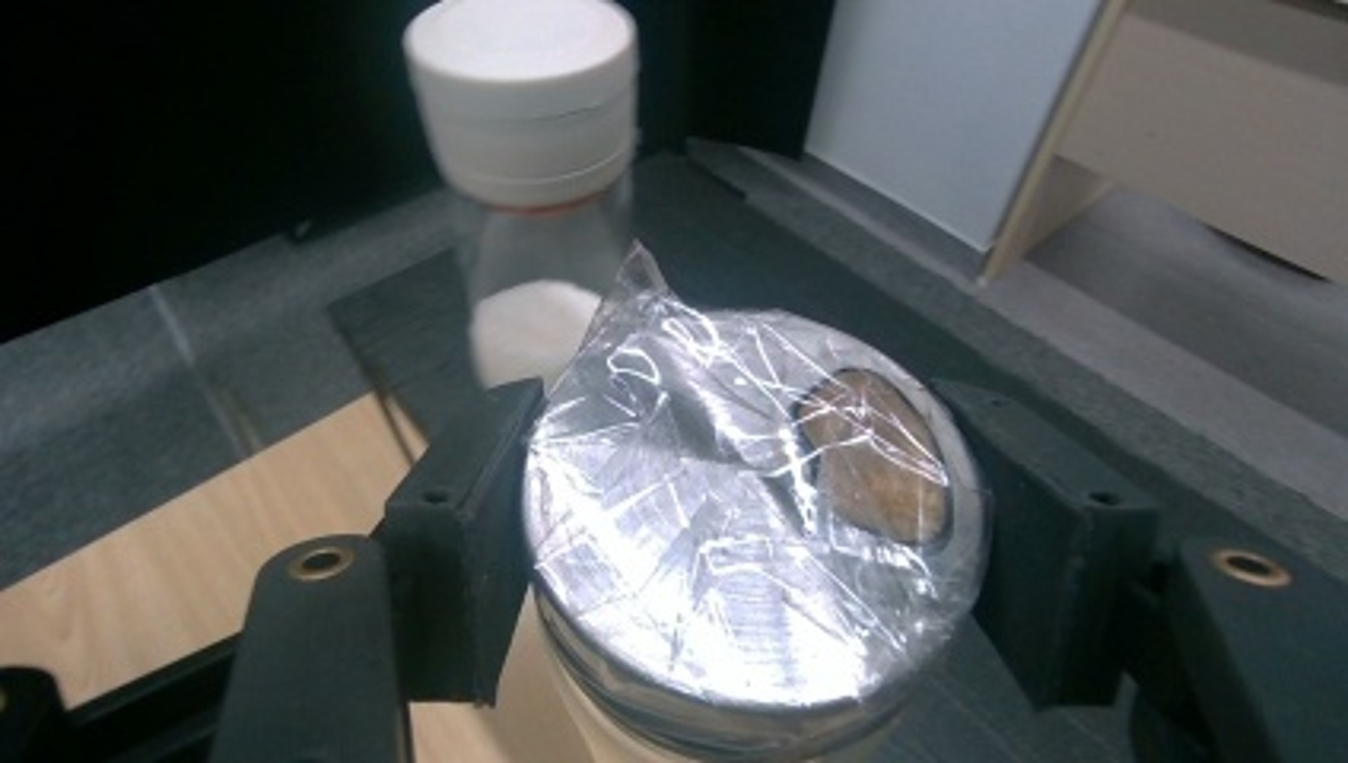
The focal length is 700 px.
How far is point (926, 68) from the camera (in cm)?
152.0
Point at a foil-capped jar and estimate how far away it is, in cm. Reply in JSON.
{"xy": [748, 526], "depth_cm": 8.3}
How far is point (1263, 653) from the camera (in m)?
0.056
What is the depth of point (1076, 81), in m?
1.317
